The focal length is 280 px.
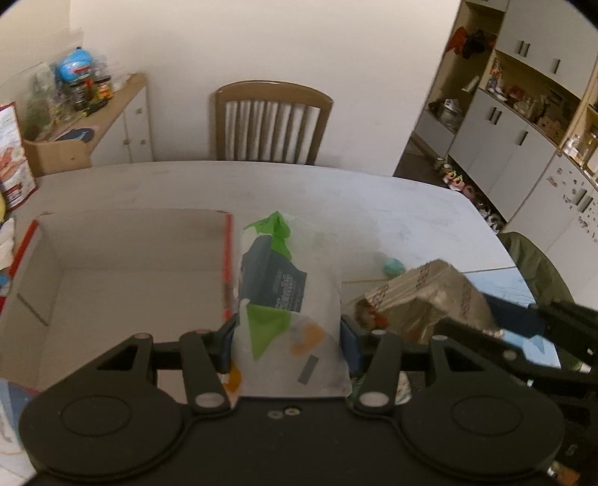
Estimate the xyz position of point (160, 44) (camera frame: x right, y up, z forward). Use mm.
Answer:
(-511, 793, 740)

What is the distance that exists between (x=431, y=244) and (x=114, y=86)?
976mm

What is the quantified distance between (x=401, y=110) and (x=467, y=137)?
2018 millimetres

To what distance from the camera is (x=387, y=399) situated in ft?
0.197

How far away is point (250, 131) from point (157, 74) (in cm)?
48.2

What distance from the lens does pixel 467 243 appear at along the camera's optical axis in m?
0.529

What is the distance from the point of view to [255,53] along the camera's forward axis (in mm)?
856

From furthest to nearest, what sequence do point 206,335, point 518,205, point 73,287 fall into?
point 518,205 > point 73,287 > point 206,335

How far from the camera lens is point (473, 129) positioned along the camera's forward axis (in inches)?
89.04

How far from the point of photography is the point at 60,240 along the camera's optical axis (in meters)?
0.266

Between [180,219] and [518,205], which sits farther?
[518,205]

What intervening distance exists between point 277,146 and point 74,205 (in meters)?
0.841

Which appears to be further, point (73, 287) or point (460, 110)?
point (460, 110)

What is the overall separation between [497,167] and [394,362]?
2820 mm

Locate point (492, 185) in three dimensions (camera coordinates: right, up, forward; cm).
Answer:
(186.4, 65.1, 211.9)

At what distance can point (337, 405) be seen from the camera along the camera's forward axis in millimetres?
61

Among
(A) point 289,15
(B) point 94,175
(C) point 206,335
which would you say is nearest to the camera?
(C) point 206,335

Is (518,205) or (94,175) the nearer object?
(94,175)

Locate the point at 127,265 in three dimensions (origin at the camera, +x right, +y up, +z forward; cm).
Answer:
(-22.9, -1.5, 33.3)

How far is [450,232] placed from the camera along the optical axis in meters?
0.536

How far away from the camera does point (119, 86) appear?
2.107 feet

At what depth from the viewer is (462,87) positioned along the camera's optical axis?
2.203 metres
